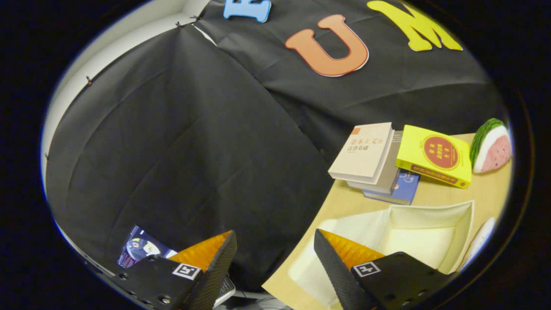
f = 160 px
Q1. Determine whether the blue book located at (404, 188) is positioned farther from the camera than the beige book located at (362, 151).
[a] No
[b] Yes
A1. [a] No

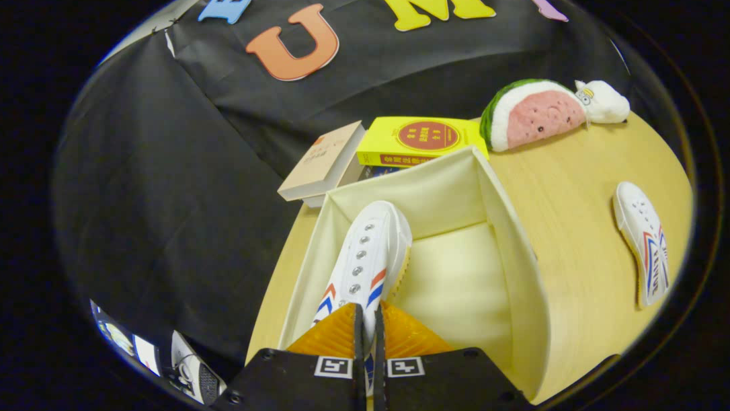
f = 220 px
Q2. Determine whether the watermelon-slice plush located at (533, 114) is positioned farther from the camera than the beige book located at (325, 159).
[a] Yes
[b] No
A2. [b] No

